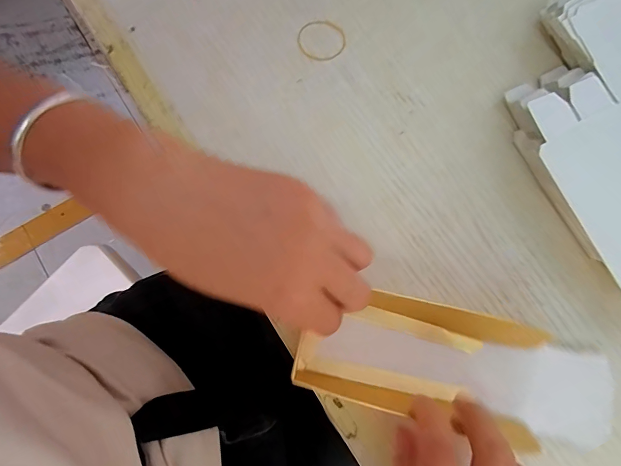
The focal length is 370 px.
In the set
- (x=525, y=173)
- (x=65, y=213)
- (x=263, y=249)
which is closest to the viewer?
(x=263, y=249)

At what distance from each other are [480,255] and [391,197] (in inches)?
2.71

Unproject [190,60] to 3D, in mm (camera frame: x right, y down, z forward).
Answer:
(-88, -126, 273)

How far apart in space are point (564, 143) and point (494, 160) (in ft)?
0.13

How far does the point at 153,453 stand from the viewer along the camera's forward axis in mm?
284

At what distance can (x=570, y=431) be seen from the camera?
21.5 cm

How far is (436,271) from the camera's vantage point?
0.792 ft

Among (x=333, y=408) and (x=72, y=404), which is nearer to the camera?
(x=333, y=408)

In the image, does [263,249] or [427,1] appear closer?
[263,249]

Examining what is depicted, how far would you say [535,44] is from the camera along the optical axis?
0.903 feet

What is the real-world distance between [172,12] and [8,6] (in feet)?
4.20

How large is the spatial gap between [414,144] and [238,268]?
16.5cm

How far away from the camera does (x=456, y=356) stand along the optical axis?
229 mm

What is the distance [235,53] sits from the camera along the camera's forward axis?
0.28 m

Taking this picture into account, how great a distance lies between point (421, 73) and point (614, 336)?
215 mm

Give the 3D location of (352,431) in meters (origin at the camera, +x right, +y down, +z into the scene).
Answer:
(0.025, 0.116, 0.218)

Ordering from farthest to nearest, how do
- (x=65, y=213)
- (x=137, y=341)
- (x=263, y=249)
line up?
(x=65, y=213) > (x=137, y=341) > (x=263, y=249)

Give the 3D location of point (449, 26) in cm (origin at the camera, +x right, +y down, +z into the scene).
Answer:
(10.7, -15.9, 28.8)

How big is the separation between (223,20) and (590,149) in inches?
10.59

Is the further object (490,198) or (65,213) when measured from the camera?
(65,213)

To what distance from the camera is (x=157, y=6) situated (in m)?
0.28

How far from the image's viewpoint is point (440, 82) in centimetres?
27.4

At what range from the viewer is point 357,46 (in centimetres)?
27.8
